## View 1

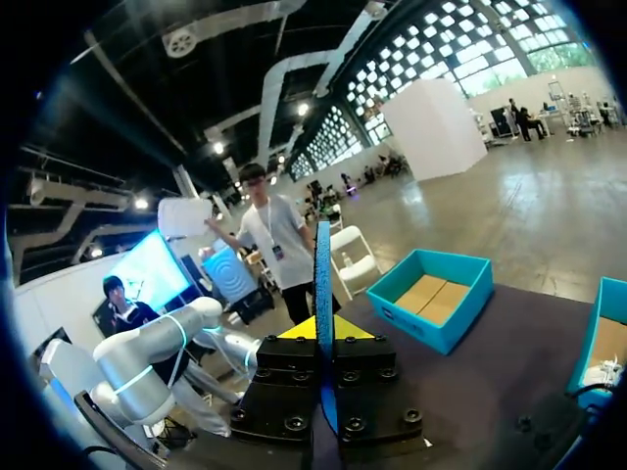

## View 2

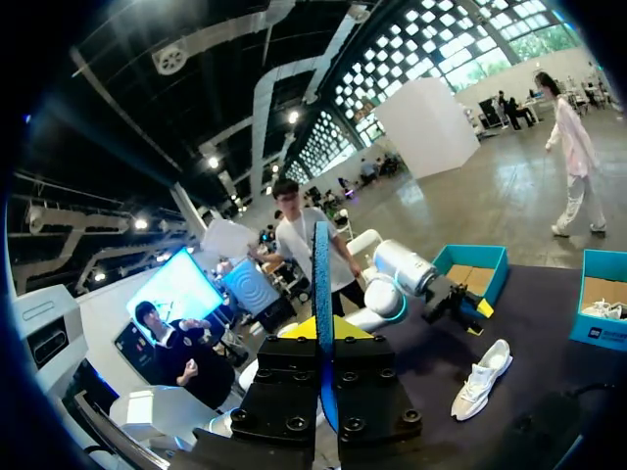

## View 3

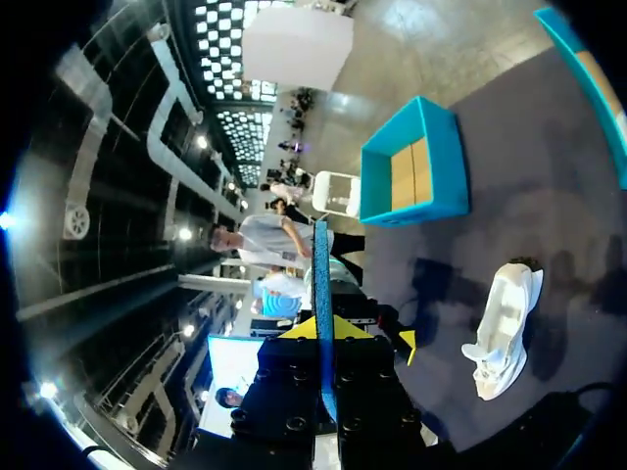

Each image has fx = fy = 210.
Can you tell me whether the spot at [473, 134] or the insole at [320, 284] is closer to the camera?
The insole at [320, 284].
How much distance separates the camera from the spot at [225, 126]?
608 cm.
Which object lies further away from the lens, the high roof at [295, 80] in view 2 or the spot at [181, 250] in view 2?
The high roof at [295, 80] in view 2.
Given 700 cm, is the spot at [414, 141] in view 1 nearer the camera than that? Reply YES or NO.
YES.
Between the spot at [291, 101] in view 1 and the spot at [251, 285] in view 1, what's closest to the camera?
The spot at [251, 285] in view 1.
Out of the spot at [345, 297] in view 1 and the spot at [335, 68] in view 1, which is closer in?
The spot at [345, 297] in view 1.
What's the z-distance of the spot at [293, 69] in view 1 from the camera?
442 cm.
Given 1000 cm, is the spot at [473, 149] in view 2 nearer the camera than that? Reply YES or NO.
YES.
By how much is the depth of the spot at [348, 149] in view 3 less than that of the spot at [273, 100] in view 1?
178 cm.
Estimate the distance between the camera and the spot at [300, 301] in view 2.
383 cm.
